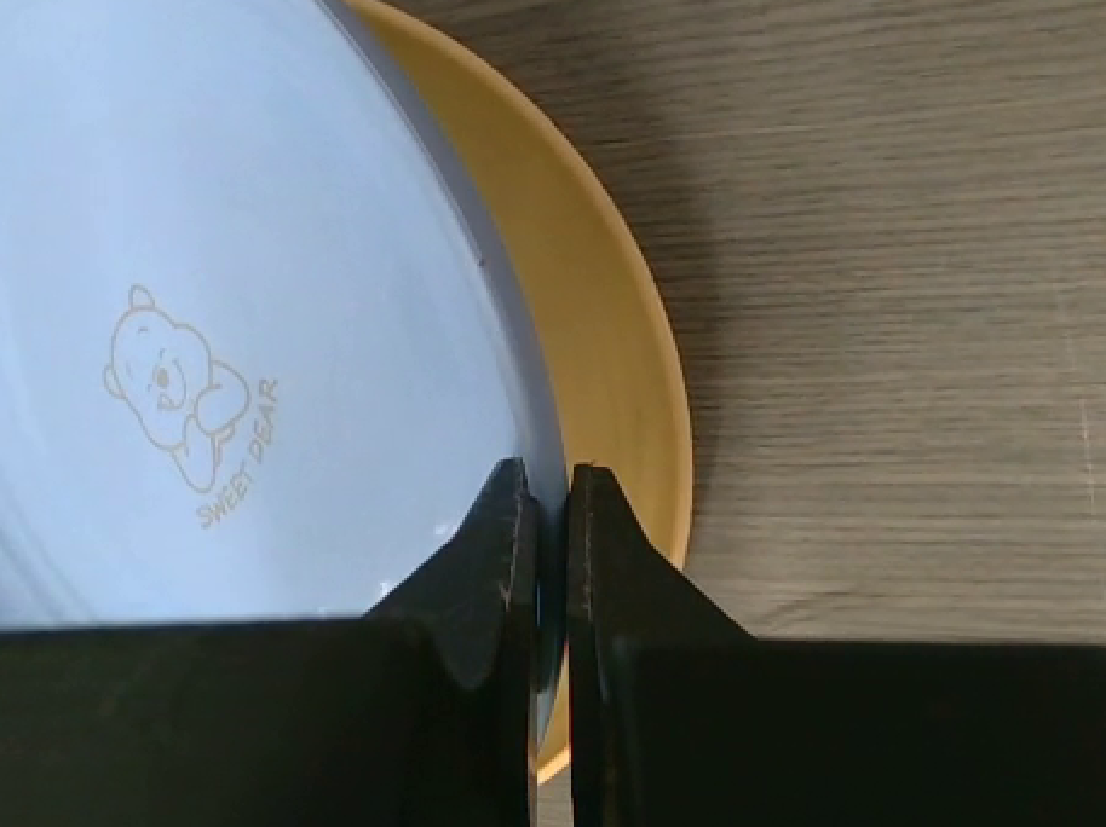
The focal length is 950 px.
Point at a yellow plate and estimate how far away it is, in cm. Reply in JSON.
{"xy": [608, 344], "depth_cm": 20.2}
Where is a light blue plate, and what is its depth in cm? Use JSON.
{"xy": [168, 339], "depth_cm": 18.8}
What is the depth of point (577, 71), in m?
0.20
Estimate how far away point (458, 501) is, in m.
0.16
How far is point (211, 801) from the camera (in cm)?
3.0
